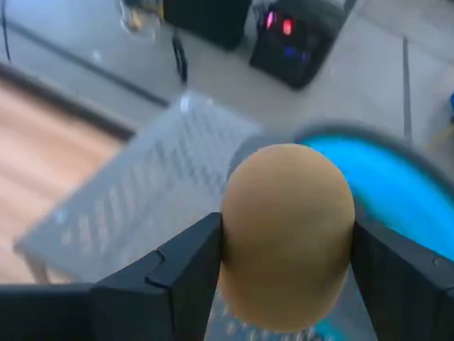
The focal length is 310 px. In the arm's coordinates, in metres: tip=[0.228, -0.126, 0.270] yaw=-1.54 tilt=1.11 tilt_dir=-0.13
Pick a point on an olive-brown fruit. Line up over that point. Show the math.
Olive-brown fruit: pixel (286, 247)
Where the gripper would land: (292, 224)
Error right in the image ≈ -0.006 m
Error up in the image ≈ -0.016 m
Image right, in the arm's axes = (cos(yaw), sin(yaw)) = (cos(-1.54), sin(-1.54)) = (0.031, -1.000)
Image up, in the arm's axes = (-sin(yaw), cos(yaw)) = (1.000, 0.031)
Move = error right × image right + error up × image up = -0.006 × (0.031, -1.000) + (-0.016) × (1.000, 0.031) = (-0.016, 0.006) m
Target = tip + move = (0.228, -0.126) + (-0.016, 0.006) = (0.212, -0.120) m
Distance to move = √((-0.016)² + 0.006²) = 0.017 m
Lined up already (within 0.02 m)? 0.017 < 0.02, so yes
